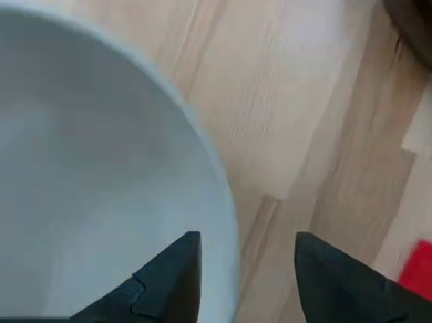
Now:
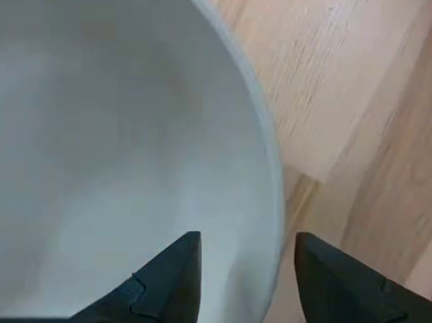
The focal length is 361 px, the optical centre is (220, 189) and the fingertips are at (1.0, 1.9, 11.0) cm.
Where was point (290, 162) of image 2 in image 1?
[253, 186]
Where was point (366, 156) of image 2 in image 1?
[319, 174]
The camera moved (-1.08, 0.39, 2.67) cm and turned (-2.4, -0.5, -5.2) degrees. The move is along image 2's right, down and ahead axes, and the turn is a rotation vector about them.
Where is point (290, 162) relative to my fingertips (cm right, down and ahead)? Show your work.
Same point in image 1: (253, 186)
Lens distortion: small
Without the rotation = (253, 186) rotated by (2.4, 0.5, 5.2) degrees = (257, 174)
Shift in x = 257 − 290 = -33 px
Pixels from centre = 257 − 220 = 37 px
Depth = (focal length × move right − pixels from centre × move ahead) / shift = (361 × (-1.08) − 37 × 2.67) / (-33) = (-389.88 − 98.79) / (-33) = -488.67 / (-33) = 14.8 cm
Right of the camera = (x − centre x) × depth / focal length = (290 − 220) × 14.8 / 361 = 2.9 cm
Down from the camera = (y − centre y) × depth / focal length = (162 − 189) × 14.8 / 361 = -1.1 cm
From the fingertips = (right, down, depth) − fingertips = (2.9, -1.1, 14.8) − (1.0, 1.9, 11.0) = (1.9, -3.0, 3.8) cm
Is that point where the fingertips would close? no
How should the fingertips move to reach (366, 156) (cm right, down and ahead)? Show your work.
Same point in image 1: (319, 174)
Lens distortion: small
Without the rotation = (319, 174) rotated by (2.4, 0.5, 5.2) degrees = (324, 168)
Shift in x = 324 − 366 = -42 px
Pixels from centre = 324 − 220 = 104 px
Depth = (focal length × move right − pixels from centre × move ahead) / shift = (361 × (-1.08) − 104 × 2.67) / (-42) = (-389.88 − 277.68) / (-42) = -667.56 / (-42) = 15.9 cm
Right of the camera = (x − centre x) × depth / focal length = (366 − 220) × 15.9 / 361 = 6.4 cm
Down from the camera = (y − centre y) × depth / focal length = (156 − 189) × 15.9 / 361 = -1.5 cm
From the fingertips = (right, down, depth) − fingertips = (6.4, -1.5, 15.9) − (1.0, 1.9, 11.0) = (5.4, -3.4, 4.9) cm
Is that point where the fingertips would close? no
